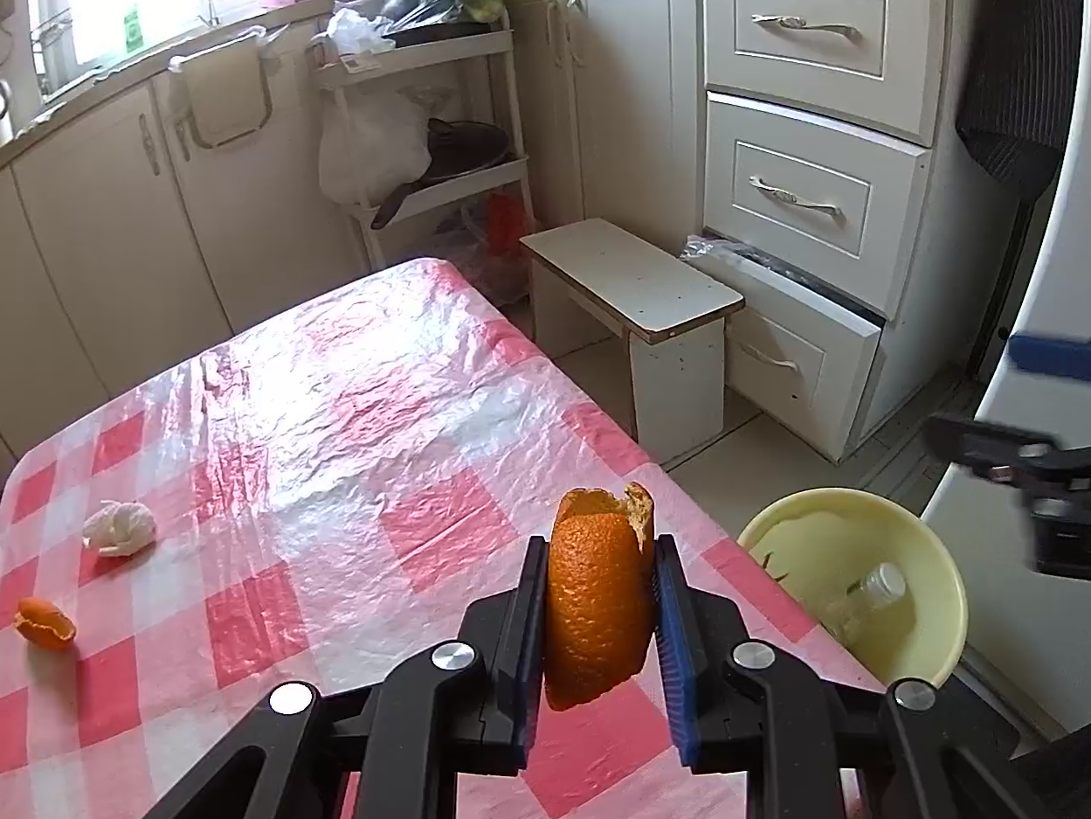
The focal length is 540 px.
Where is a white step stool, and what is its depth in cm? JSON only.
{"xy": [595, 277], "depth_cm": 75.9}
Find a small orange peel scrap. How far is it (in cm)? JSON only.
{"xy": [599, 616], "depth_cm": 9.7}
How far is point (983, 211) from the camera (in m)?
0.598
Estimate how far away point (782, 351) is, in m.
0.703
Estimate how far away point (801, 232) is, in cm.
62.6
